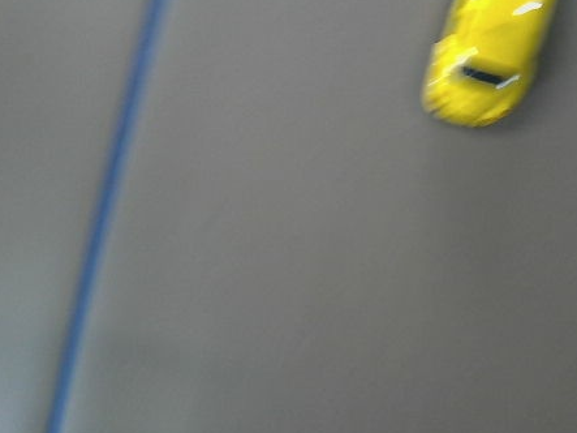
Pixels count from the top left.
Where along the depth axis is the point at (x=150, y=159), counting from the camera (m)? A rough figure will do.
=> 0.36 m
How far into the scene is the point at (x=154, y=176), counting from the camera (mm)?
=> 360 mm
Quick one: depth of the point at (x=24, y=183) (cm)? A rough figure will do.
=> 37 cm
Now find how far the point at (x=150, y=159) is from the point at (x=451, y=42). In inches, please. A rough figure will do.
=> 7 in
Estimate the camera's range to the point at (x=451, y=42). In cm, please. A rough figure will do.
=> 31 cm
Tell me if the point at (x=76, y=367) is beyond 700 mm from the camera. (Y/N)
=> N
